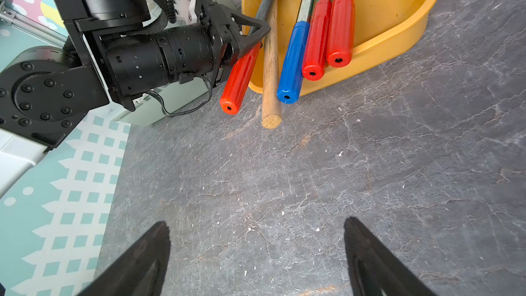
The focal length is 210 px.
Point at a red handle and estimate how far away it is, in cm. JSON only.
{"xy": [235, 87], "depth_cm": 23.1}
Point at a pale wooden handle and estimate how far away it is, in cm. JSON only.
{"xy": [270, 106], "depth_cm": 23.7}
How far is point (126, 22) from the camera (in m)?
0.18
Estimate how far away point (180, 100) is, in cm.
52.2
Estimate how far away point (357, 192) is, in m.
0.25
